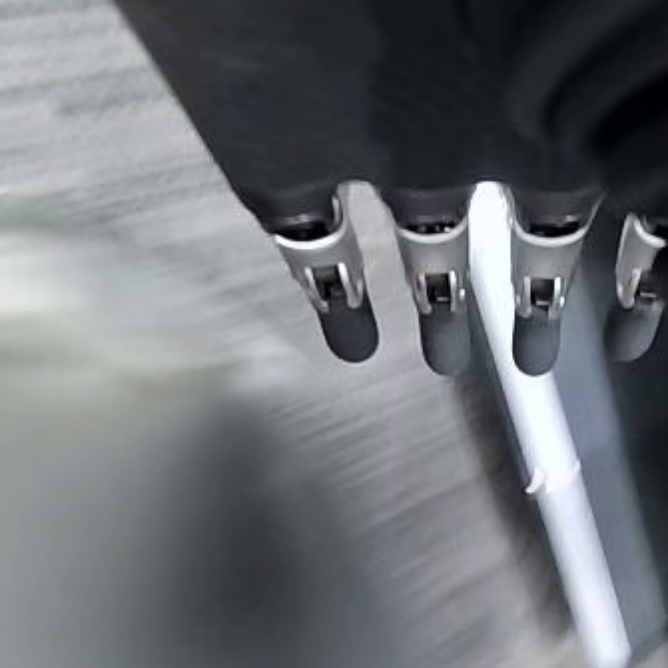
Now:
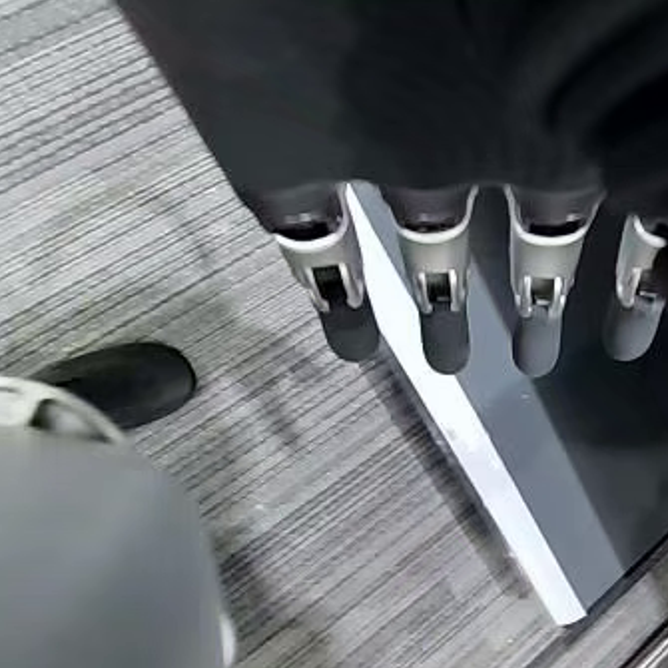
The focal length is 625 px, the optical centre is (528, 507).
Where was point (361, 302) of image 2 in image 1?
on the gripper
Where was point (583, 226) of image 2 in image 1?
on the gripper
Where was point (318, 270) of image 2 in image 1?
on the gripper
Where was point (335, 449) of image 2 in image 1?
[424, 481]
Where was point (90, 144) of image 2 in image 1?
hidden
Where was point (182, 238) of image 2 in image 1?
hidden
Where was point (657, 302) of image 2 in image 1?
on the gripper
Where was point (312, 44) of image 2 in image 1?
on the gripper
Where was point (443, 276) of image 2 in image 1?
on the gripper
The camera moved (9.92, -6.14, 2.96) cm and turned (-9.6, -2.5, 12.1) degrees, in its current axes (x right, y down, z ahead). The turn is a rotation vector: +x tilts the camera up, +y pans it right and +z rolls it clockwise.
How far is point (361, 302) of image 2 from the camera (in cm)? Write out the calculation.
Match in image 1: it moves with the camera, so can't triangulate
Depth ≈ 14.5 cm
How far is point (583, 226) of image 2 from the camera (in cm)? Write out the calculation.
Match in image 1: it moves with the camera, so can't triangulate
Depth ≈ 13.2 cm
